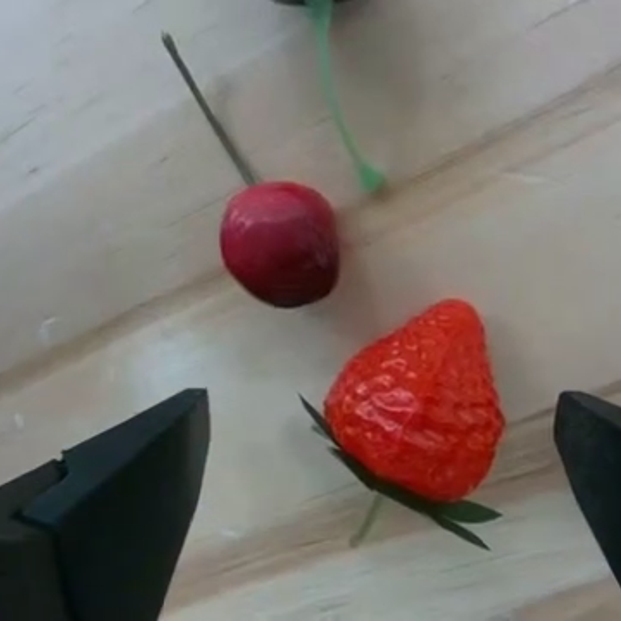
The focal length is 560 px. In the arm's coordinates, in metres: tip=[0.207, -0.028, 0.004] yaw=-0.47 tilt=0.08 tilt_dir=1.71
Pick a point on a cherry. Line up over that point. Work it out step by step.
Cherry: at (280, 242)
Where the gripper would land: (385, 413)
Offset right in the image ≈ -0.018 m
Offset up in the image ≈ 0.036 m
Image right, in the arm's axes = (cos(yaw), sin(yaw)) = (cos(-0.47), sin(-0.47)) = (0.892, -0.453)
Image up, in the arm's axes = (-sin(yaw), cos(yaw)) = (0.453, 0.892)
Move = offset right × image right + offset up × image up = -0.018 × (0.892, -0.453) + 0.036 × (0.453, 0.892) = (0.000, 0.040) m
Goal = tip + move = (0.207, -0.028) + (0.000, 0.040) = (0.207, 0.012) m
Distance to move = √(0.000² + 0.040²) = 0.040 m
Lined up before the move (within 0.02 m)? 0.040 ≥ 0.02, so no
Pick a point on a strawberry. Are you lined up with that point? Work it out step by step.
Strawberry: at (420, 402)
Where the gripper would land: (385, 413)
Offset right in the image ≈ 0.004 m
Offset up in the image ≈ 0.011 m
Image right, in the arm's axes = (cos(yaw), sin(yaw)) = (cos(-0.47), sin(-0.47)) = (0.892, -0.453)
Image up, in the arm's axes = (-sin(yaw), cos(yaw)) = (0.453, 0.892)
Move = offset right × image right + offset up × image up = 0.004 × (0.892, -0.453) + 0.011 × (0.453, 0.892) = (0.009, 0.008) m
Goal = tip + move = (0.207, -0.028) + (0.009, 0.008) = (0.216, -0.020) m
Distance to move = √(0.009² + 0.008²) = 0.012 m
Lined up (within 0.02 m)? 0.012 < 0.02, so yes
